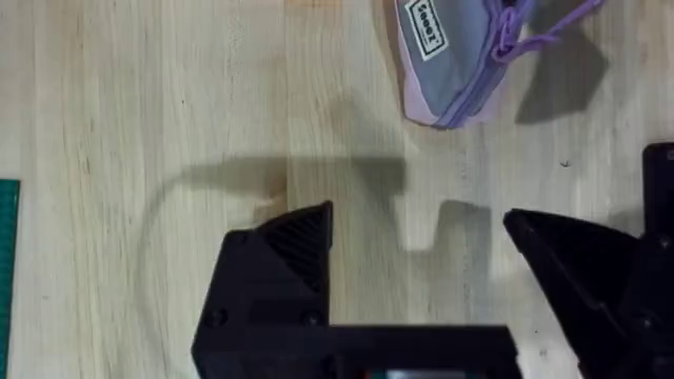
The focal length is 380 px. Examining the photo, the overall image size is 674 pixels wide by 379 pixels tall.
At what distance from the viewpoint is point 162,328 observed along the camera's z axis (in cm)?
28.8

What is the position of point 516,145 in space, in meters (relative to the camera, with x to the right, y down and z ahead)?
(0.146, -0.038, 0.307)

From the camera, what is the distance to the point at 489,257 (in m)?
0.304

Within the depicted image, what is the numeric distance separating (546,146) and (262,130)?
226 millimetres

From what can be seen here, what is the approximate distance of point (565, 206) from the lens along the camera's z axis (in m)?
0.309

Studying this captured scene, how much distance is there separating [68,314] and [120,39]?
0.209m

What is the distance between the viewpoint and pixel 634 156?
0.313 metres

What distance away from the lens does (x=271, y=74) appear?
29.6cm

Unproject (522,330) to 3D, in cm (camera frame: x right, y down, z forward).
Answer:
(15.0, 10.9, 30.5)

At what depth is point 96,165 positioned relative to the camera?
0.944 feet

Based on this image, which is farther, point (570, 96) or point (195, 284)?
point (570, 96)

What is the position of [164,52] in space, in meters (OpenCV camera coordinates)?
(-0.128, -0.107, 0.291)

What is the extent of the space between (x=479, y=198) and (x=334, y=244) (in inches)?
4.76

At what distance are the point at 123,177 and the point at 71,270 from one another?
3.11 inches

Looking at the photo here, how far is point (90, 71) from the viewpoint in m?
0.288

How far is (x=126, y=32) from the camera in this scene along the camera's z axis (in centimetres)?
29.0

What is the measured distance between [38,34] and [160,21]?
9.0 cm

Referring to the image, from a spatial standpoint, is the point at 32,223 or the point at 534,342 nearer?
the point at 32,223

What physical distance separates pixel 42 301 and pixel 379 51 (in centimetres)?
31.7

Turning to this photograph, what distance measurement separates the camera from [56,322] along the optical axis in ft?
0.935

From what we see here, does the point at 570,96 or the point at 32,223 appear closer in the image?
the point at 32,223
